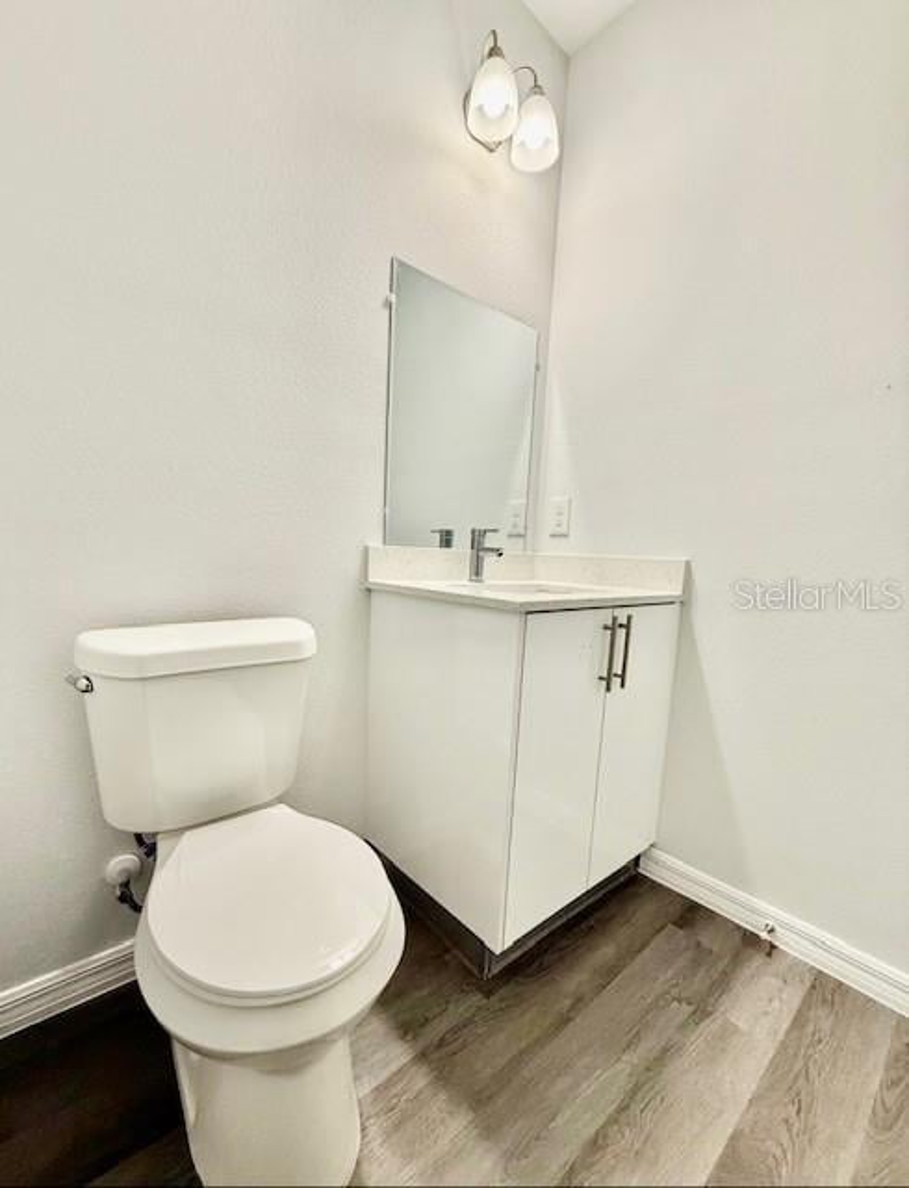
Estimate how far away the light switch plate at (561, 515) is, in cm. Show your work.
Endpoints: (561, 497), (559, 538)
True size ≈ 14.1 cm
Size in pixels = √((561 − 559)² + (538 − 497)²) = 41 px
Focal length ≈ 500 px
Depth = focal length × true size ÷ size in pixels = 500 × 14.1 ÷ 41 = 172.0 cm
